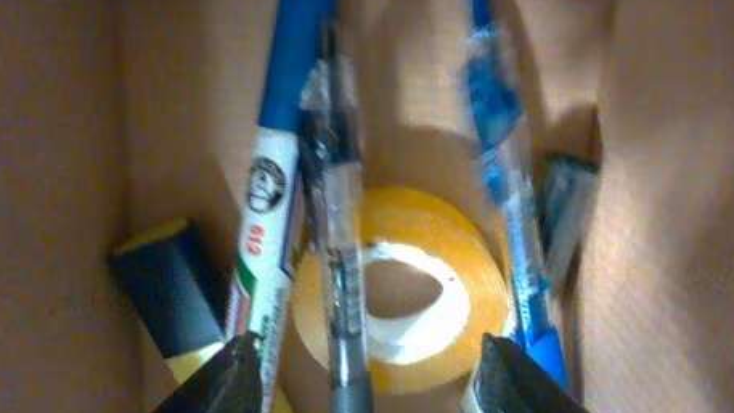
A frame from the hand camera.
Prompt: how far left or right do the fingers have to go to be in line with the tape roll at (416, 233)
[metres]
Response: right 0.011 m

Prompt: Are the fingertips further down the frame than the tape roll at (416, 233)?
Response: yes

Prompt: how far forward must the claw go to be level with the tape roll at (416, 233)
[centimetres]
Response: 4.5 cm

